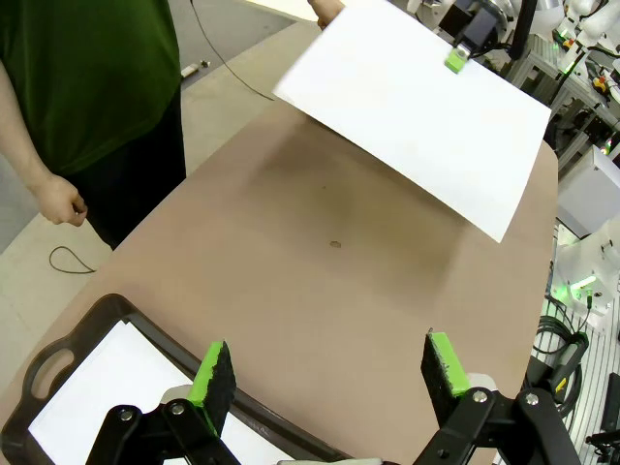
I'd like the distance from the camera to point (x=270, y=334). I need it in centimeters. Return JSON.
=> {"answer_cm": 41}
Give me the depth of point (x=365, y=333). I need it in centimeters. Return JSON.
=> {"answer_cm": 43}
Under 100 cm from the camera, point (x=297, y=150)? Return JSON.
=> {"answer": true}
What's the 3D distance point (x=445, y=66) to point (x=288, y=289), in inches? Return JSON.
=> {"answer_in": 14}
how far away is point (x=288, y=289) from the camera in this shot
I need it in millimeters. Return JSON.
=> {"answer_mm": 446}
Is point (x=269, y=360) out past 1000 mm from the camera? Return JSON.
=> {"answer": false}
